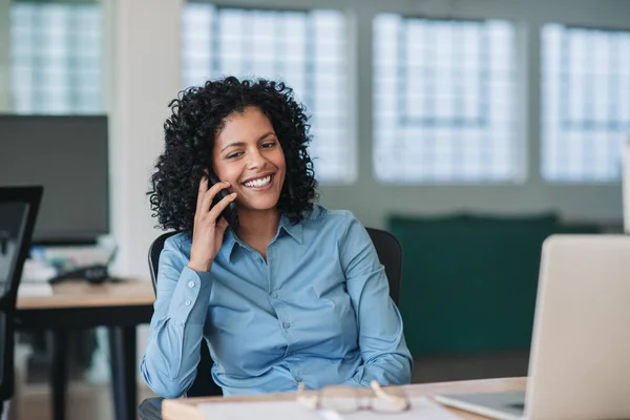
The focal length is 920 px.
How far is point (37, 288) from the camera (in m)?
2.96
